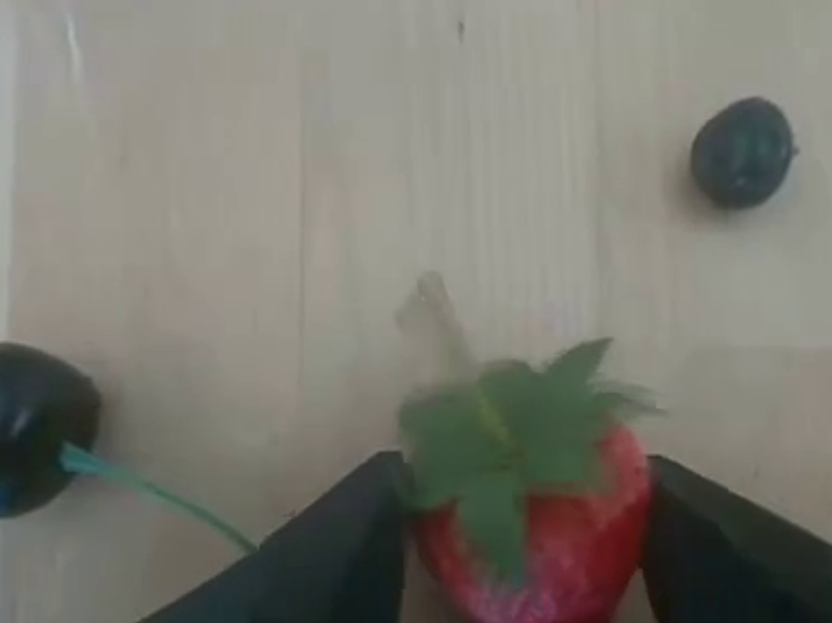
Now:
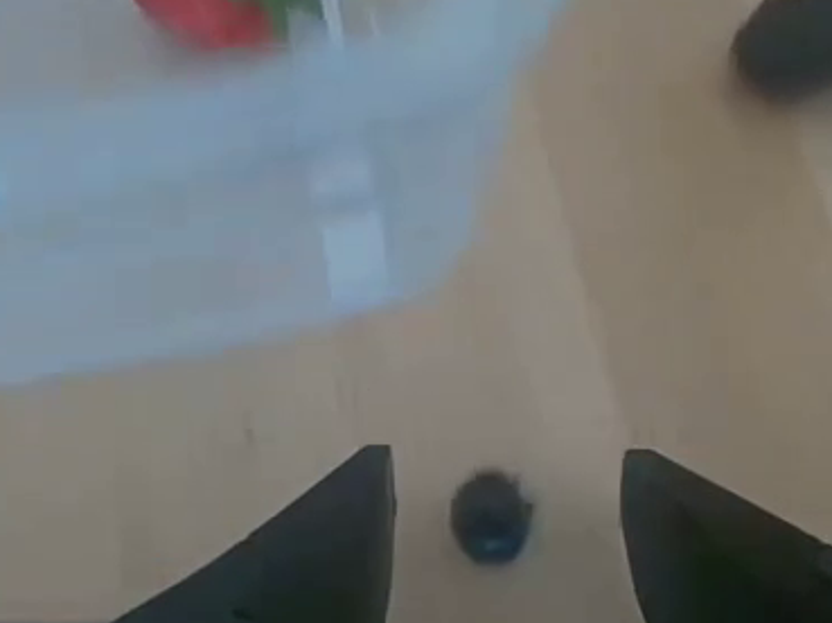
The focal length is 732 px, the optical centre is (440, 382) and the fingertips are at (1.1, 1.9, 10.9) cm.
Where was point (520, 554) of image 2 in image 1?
[771, 199]
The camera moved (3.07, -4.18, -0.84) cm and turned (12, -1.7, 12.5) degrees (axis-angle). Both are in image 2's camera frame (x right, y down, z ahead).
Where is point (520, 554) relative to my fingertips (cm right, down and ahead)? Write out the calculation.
Match in image 1: (771, 199)
Lens distortion: small
Corrected for the turn = (771, 199) rotated by (-12, 1.7, -12.5) degrees = (754, 286)
Parallax in y = 286 − 554 = -268 px
Pixels from centre = 286 − 382 = -96 px
Depth = (focal length × move down − pixels from centre × move ahead) / parallax = (732 × (-4.18) − (-96) × (-0.84)) / (-268) = (-3059.76 − 80.64) / (-268) = -3140.4 / (-268) = 11.7 cm
Right of the camera = (x − centre x) × depth / focal length = (520 − 440) × 11.7 / 732 = 1.3 cm
Down from the camera = (y − centre y) × depth / focal length = (554 − 382) × 11.7 / 732 = 2.7 cm
From the fingertips = (right, down, depth) − fingertips = (1.3, 2.7, 11.7) − (1.1, 1.9, 10.9) = (0.2, 0.8, 0.8) cm
Between the fingers? maybe
